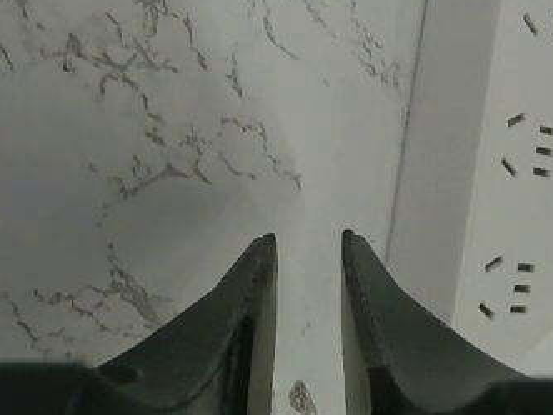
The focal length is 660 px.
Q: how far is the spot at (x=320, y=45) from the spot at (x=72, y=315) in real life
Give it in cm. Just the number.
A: 9.1
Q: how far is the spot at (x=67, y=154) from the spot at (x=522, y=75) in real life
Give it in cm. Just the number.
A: 12.6
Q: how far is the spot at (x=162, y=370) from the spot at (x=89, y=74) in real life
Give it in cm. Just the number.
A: 7.4
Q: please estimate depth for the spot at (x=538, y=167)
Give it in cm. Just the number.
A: 19.0
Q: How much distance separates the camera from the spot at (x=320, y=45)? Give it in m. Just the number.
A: 0.171
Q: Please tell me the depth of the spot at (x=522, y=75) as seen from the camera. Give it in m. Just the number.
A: 0.182
